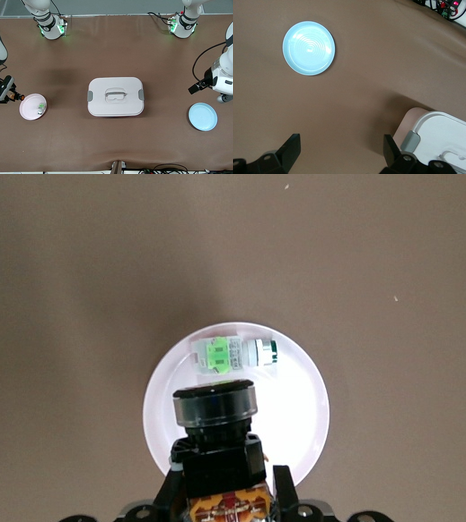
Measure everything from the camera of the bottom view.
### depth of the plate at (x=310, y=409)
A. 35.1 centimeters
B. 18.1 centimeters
A

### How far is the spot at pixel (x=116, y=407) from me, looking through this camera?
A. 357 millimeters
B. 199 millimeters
A

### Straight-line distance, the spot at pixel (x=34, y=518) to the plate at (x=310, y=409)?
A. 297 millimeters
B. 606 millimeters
A

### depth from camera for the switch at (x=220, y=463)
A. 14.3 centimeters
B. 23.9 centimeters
A

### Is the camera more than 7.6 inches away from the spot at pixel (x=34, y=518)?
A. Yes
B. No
A

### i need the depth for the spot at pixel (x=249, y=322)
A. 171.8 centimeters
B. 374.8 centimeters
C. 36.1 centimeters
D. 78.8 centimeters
C

